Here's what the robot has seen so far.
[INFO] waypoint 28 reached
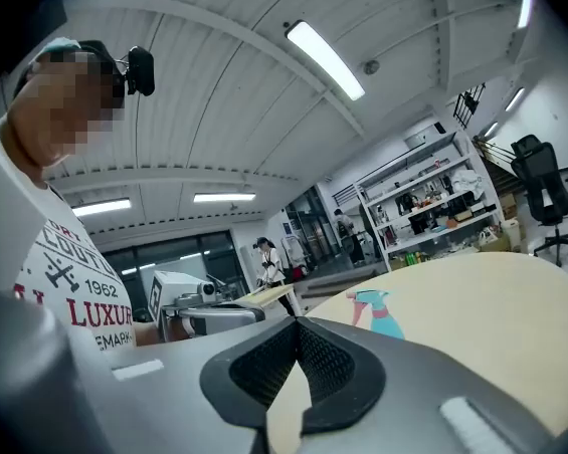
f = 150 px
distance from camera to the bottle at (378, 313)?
0.23 m
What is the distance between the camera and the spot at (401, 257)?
2.03 m
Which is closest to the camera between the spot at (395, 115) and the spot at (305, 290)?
the spot at (395, 115)
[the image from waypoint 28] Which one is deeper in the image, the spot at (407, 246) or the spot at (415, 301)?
the spot at (407, 246)
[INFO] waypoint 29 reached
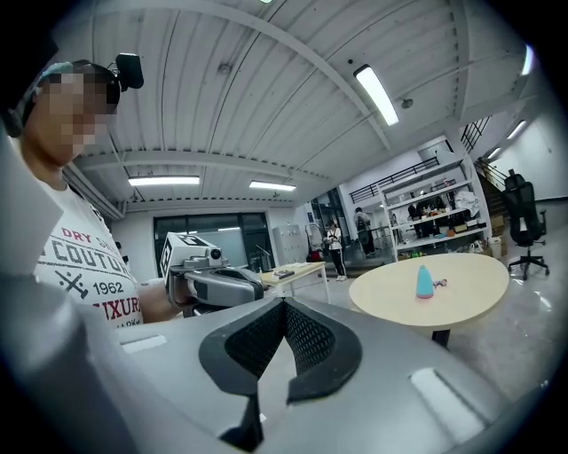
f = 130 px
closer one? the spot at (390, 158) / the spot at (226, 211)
the spot at (390, 158)
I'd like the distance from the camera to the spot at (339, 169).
3.30 m
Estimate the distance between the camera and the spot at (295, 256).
4.38 m
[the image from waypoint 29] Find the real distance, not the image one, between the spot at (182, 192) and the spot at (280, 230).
2.90 m
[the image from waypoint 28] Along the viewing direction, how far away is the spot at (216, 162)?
2.29 m
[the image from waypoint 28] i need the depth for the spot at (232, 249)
4.41 m
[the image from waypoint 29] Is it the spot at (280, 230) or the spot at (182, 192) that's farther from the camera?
the spot at (280, 230)
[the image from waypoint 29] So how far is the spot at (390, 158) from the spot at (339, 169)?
1.34 m
